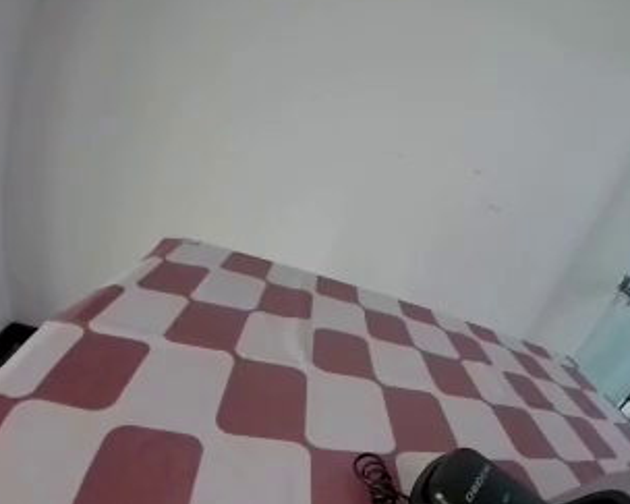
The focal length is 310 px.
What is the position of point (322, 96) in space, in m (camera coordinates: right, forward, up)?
(0.002, 0.944, 0.450)

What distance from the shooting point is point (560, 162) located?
936 mm

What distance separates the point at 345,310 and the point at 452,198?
751mm

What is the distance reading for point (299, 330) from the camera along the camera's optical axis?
13.72 inches

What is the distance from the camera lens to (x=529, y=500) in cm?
10.2

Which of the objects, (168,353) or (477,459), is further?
(168,353)

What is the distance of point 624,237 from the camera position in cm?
95.4

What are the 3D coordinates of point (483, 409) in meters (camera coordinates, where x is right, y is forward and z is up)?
(0.177, 0.274, -0.167)

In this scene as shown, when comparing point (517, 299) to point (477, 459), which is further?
point (517, 299)

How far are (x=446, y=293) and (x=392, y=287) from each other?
21.0 centimetres

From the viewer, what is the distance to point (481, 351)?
0.416 meters

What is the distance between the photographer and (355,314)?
424 millimetres

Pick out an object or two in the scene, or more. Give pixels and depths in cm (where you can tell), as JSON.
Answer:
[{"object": "handset", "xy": [483, 488], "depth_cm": 10.9}, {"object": "black coiled cord", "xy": [374, 480]}]

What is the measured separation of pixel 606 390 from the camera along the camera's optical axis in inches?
44.67

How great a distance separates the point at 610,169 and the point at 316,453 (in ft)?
4.676

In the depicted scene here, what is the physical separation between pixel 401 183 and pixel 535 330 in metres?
0.876

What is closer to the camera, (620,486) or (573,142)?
(620,486)

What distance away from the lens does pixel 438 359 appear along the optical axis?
358mm
